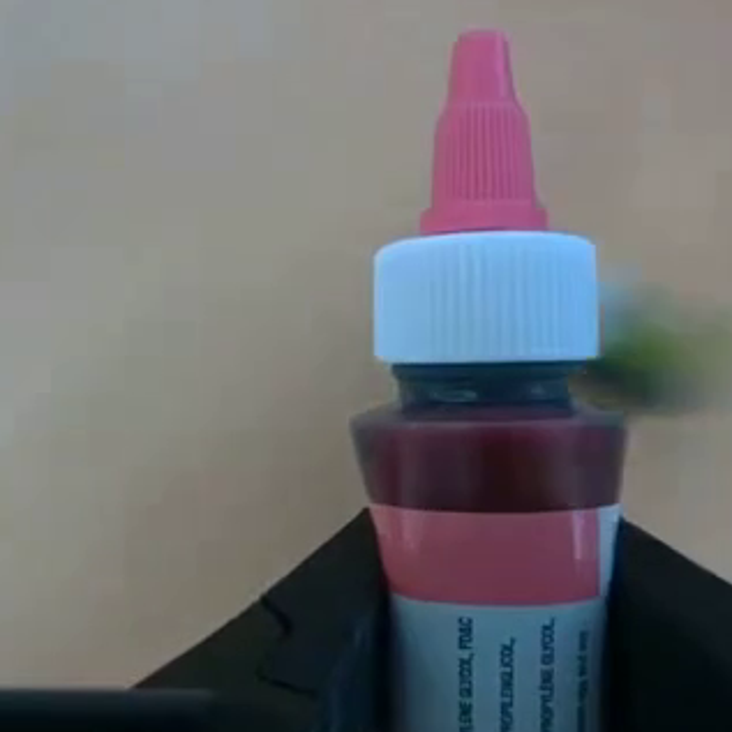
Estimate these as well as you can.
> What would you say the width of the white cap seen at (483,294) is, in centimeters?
1.4
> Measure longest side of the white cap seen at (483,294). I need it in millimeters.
26
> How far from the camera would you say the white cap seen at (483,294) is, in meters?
0.082
